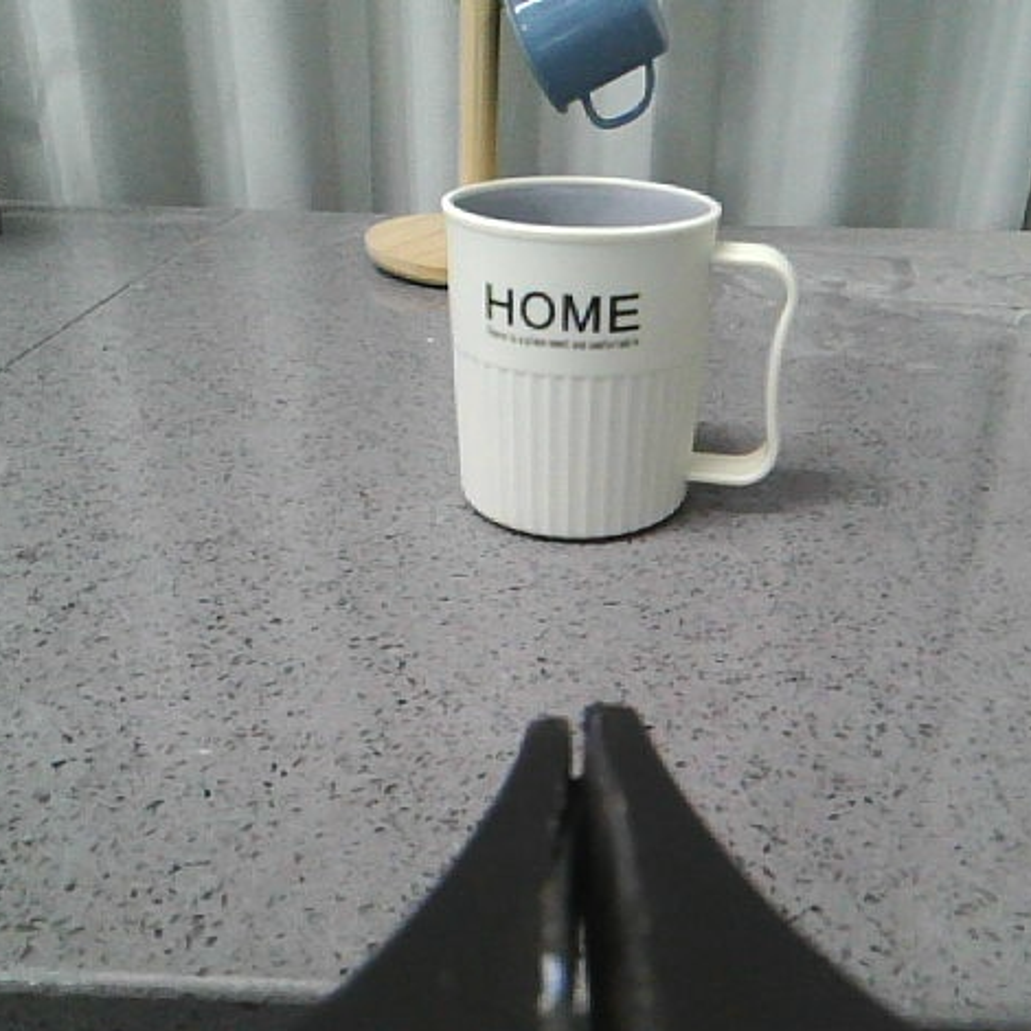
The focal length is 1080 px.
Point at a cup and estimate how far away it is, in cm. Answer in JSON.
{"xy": [586, 349], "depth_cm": 30.6}
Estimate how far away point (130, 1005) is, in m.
0.190
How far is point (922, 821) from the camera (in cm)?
22.9
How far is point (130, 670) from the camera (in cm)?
26.9
